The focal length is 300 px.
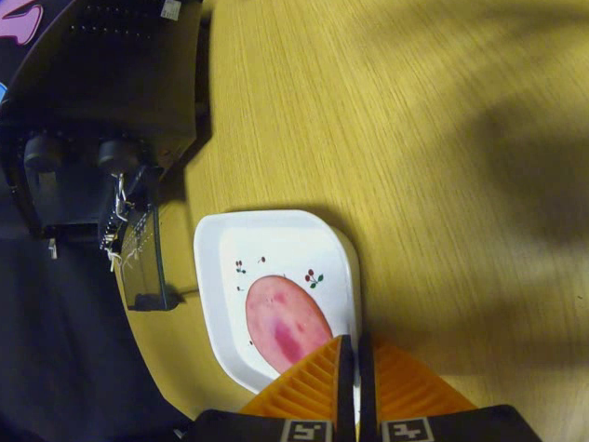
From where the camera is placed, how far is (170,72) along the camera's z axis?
234mm

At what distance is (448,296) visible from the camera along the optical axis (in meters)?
0.124

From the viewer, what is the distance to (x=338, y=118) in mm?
160

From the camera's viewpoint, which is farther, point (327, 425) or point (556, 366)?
point (556, 366)

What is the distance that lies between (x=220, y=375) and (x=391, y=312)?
10.35 inches

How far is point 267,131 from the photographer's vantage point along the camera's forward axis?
203 mm

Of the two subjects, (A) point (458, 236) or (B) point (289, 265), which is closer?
(A) point (458, 236)

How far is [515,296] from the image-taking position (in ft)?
0.331

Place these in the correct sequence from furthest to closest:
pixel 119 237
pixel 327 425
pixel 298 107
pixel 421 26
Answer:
pixel 119 237, pixel 298 107, pixel 421 26, pixel 327 425

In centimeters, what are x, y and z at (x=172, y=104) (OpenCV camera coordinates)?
(-10.9, -11.0, 23.0)

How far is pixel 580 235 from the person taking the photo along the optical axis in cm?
8.0

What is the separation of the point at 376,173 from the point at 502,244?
73mm

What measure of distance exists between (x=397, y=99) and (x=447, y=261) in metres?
0.094

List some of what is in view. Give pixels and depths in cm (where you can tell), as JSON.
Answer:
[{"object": "wooden table", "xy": [501, 102], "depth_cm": 9.8}, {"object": "black toaster oven", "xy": [115, 73]}, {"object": "white square plate", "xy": [221, 261], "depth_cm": 24.0}]

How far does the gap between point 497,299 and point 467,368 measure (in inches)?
1.89

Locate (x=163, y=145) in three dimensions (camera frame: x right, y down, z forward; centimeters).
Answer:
(-11.9, -7.4, 24.5)

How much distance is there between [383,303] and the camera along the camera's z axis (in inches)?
5.86

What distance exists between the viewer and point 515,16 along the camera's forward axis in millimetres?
81
